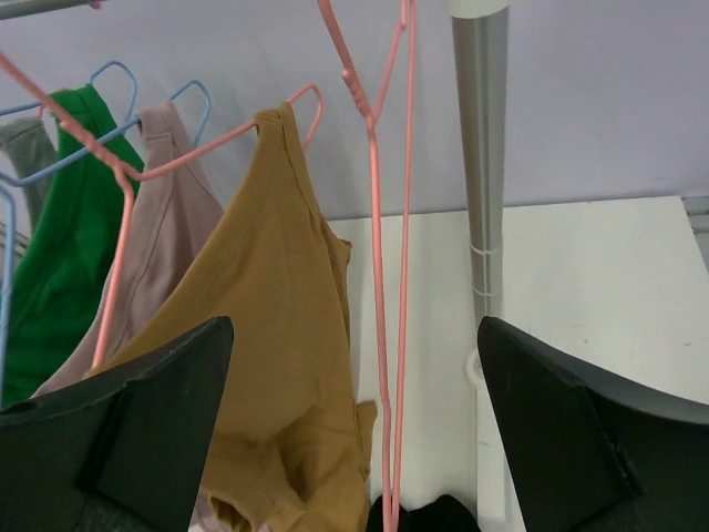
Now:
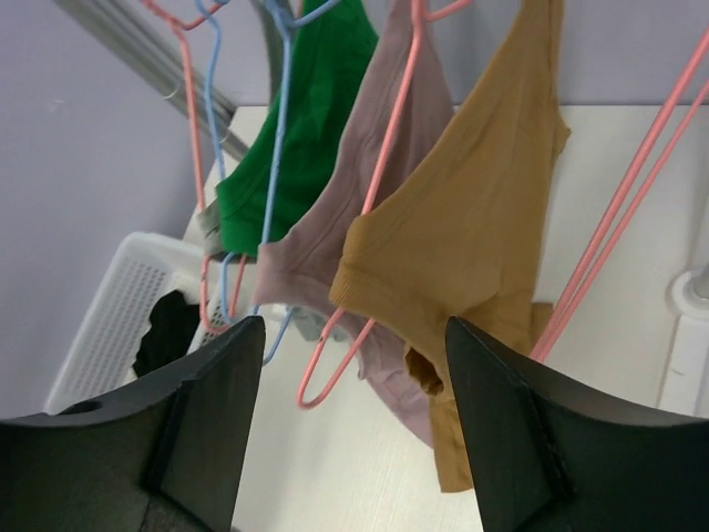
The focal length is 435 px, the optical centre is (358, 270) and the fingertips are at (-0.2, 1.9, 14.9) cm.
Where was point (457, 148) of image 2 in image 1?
[211, 282]
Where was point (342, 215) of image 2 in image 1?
[112, 357]
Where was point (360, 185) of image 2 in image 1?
[133, 325]
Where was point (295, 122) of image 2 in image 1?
[58, 268]
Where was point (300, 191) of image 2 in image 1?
[70, 338]
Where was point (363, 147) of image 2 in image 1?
[135, 287]
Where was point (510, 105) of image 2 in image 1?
[266, 236]
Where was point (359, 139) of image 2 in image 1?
[128, 280]
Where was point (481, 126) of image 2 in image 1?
[236, 259]
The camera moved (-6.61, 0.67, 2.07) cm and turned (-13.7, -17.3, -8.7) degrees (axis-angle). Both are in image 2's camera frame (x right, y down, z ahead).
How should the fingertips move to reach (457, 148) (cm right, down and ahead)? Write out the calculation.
Same point in image 1: (211, 282)
Lens distortion: small
Without the rotation = (211, 282) rotated by (13.7, 17.3, 8.7) degrees = (353, 166)
Shift in x = 353 - 457 = -104 px
Pixels from centre = 353 - 358 = -5 px
Depth = (focal length * move right - pixels from centre * move ahead) / shift = (435 * (-6.61) - (-5) * 2.07) / (-104) = (-2875.35 - (-10.35)) / (-104) = -2865 / (-104) = 27.5 cm
Right of the camera = (x - centre x) * depth / focal length = (457 - 358) * 27.5 / 435 = 6.3 cm
Down from the camera = (y - centre y) * depth / focal length = (148 - 270) * 27.5 / 435 = -7.7 cm
From the fingertips = (right, down, depth) - fingertips = (6.3, -7.7, 27.5) - (-0.2, 1.9, 14.9) = (6.5, -9.6, 12.6) cm
If I closed now, would that point be between the fingertips? no
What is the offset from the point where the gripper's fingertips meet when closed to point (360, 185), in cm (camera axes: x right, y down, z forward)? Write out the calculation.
Same point in image 1: (133, 325)
Lens distortion: small
Without the rotation = (133, 325) rotated by (13.7, 17.3, 8.7) degrees = (283, 198)
Shift in x = 283 - 360 = -77 px
Pixels from centre = 283 - 358 = -75 px
Depth = (focal length * move right - pixels from centre * move ahead) / shift = (435 * (-6.61) - (-75) * 2.07) / (-77) = (-2875.35 - (-155.25)) / (-77) = -2720.1 / (-77) = 35.3 cm
Right of the camera = (x - centre x) * depth / focal length = (360 - 358) * 35.3 / 435 = 0.2 cm
Down from the camera = (y - centre y) * depth / focal length = (185 - 270) * 35.3 / 435 = -6.9 cm
From the fingertips = (right, down, depth) - fingertips = (0.2, -6.9, 35.3) - (-0.2, 1.9, 14.9) = (0.4, -8.8, 20.4) cm
If I closed now, would that point be between the fingertips? no
